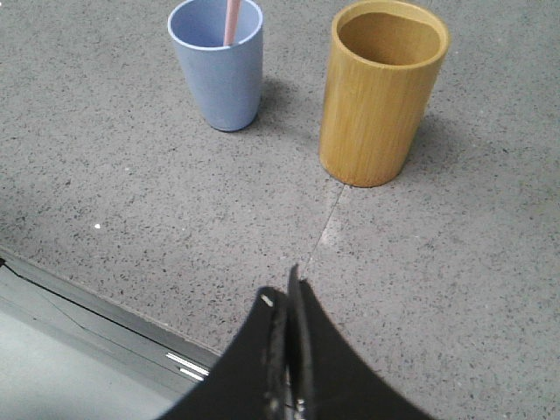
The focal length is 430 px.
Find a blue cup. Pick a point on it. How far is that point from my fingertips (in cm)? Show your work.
Where the fingertips would meet: at (288, 318), depth ≈ 11.7 cm
Blue cup: at (218, 60), depth ≈ 34.1 cm
Forward = object depth - fingertip depth = 34.1 - 11.7 = 22.4 cm
Right of the fingertips ≈ -4.9 cm
Down from the fingertips ≈ -14.2 cm
Distance = √(forward² + right² + down²) = √(22.4² + (-4.9)² + (-14.2)²) = 27.0 cm
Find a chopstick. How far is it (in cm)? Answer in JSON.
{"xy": [233, 21], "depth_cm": 31.7}
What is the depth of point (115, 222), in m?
0.37
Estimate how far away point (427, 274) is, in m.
0.34
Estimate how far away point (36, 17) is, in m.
0.55
